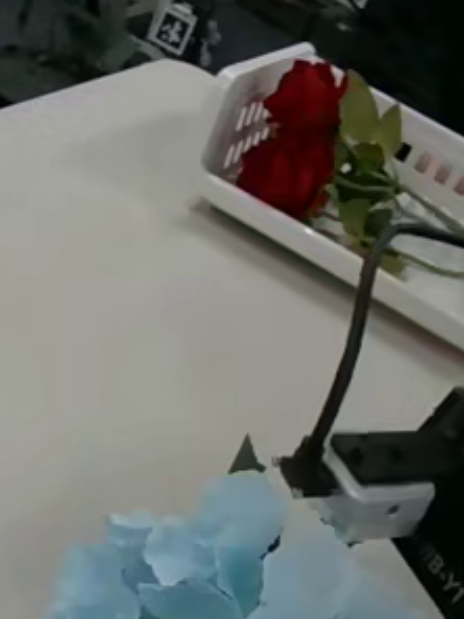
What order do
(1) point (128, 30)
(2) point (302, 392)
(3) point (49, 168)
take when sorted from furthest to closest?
(1) point (128, 30) > (3) point (49, 168) > (2) point (302, 392)

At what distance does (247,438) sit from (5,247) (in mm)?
238

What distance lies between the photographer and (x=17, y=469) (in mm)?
430

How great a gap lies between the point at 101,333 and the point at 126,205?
7.99 inches

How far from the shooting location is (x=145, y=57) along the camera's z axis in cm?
248.5

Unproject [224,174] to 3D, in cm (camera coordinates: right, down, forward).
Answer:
(-0.8, -12.9, 82.1)

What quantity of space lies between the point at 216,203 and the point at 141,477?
359mm

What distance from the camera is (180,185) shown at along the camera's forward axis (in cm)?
81.7

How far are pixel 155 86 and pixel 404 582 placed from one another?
28.42 inches

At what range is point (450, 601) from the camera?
331mm

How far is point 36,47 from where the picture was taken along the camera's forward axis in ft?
9.81

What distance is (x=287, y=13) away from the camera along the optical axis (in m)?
4.88

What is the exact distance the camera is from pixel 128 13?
231.8cm

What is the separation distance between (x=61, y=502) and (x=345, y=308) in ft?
1.26

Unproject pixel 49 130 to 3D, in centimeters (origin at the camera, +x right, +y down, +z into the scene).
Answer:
(-17.5, -16.8, 79.8)

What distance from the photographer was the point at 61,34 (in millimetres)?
2492

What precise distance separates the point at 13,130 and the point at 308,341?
34.1 centimetres

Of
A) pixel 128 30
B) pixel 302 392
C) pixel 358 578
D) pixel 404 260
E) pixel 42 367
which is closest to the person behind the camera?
pixel 358 578

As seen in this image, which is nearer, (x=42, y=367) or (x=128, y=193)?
(x=42, y=367)

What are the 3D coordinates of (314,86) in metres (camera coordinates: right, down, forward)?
(0.077, -0.207, 0.807)

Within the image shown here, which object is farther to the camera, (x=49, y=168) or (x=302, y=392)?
(x=49, y=168)

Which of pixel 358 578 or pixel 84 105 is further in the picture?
pixel 84 105

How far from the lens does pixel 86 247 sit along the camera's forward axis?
0.65 metres
